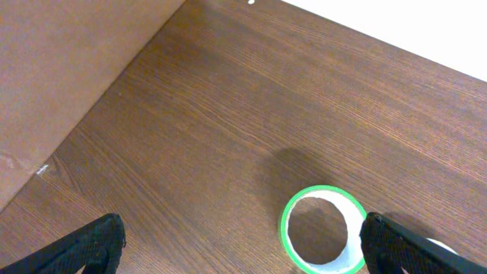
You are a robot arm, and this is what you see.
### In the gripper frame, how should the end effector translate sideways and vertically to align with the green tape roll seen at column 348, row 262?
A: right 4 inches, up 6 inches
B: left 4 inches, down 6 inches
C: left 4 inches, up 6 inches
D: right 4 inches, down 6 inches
D

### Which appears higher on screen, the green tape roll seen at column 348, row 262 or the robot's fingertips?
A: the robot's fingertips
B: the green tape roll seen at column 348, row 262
A

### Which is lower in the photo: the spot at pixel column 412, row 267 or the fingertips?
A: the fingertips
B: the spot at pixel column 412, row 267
B

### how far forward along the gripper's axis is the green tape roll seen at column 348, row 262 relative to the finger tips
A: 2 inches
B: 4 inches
B

